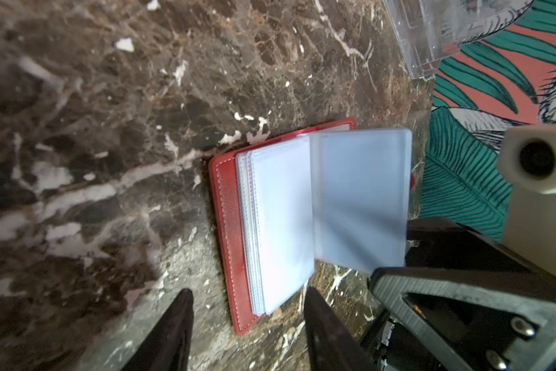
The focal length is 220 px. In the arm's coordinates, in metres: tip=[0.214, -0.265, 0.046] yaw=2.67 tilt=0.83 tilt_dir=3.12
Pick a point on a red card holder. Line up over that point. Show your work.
Red card holder: pixel (222, 168)
Going straight down, the gripper lands at: (198, 268)
Gap right in the picture ~ 0.011 m
Gap up in the picture ~ 0.048 m
Picture right, in the arm's axes = (cos(yaw), sin(yaw)) = (cos(2.67), sin(2.67)) = (-0.891, 0.454)
Picture up, in the arm's axes = (-sin(yaw), cos(yaw)) = (-0.454, -0.891)
Move = gap right * picture right + gap up * picture up = 0.011 * (-0.891, 0.454) + 0.048 * (-0.454, -0.891) = (-0.032, -0.038) m
New position = tip + move = (0.214, -0.265) + (-0.032, -0.038) = (0.182, -0.303) m
Distance to move = sqrt((-0.032)**2 + (-0.038)**2) = 0.050 m
Lined up before moving (within 0.02 m)? 0.050 >= 0.02, so no
